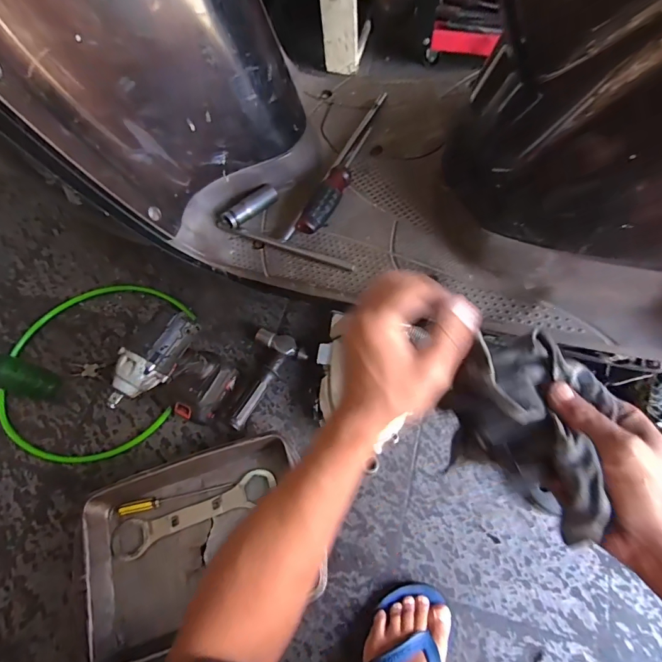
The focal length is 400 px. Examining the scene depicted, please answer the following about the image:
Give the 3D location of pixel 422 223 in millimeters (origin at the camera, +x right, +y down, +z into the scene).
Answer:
(109, -129, 474)

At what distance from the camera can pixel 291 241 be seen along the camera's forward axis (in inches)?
19.43

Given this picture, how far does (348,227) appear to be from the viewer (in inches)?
19.50

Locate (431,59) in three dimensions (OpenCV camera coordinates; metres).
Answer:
(0.254, -0.687, 1.005)

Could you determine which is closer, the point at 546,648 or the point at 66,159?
the point at 66,159

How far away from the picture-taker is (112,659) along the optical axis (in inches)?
22.03

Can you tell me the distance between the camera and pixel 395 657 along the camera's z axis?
0.512m

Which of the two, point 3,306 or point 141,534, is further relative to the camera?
point 3,306

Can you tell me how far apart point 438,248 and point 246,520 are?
1.100 ft

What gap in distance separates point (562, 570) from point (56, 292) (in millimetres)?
1034

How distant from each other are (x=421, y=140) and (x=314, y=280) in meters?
0.250

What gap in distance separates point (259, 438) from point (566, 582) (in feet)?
1.614

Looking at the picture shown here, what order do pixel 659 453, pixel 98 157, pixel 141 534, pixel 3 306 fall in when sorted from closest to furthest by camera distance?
pixel 659 453 < pixel 98 157 < pixel 141 534 < pixel 3 306

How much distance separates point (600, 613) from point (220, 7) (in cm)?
86.2

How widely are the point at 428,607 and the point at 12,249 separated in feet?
3.469

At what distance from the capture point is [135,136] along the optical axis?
16.32 inches

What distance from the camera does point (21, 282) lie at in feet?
2.764

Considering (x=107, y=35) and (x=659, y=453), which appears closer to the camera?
(x=659, y=453)

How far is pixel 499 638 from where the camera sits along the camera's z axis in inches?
21.64

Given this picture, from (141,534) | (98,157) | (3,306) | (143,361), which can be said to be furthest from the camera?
(3,306)

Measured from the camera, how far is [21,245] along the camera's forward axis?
0.879 m

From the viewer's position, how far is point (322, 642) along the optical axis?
1.849ft

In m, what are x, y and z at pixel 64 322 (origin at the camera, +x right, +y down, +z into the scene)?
(-0.533, -0.017, 0.795)
